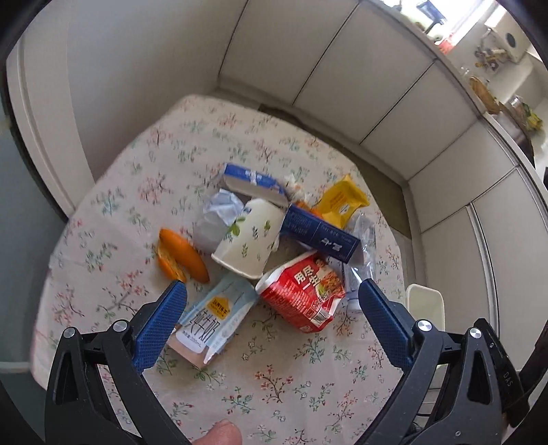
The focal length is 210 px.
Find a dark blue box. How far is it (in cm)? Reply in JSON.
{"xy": [320, 236], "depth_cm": 27.5}
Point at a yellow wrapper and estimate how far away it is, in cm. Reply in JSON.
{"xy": [343, 202], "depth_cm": 38.5}
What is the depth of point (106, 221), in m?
0.22
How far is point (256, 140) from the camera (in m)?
0.39
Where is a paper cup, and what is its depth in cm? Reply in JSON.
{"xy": [248, 238], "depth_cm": 21.6}
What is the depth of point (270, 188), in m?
0.31
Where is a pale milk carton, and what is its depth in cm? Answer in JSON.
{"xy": [212, 322], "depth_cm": 20.9}
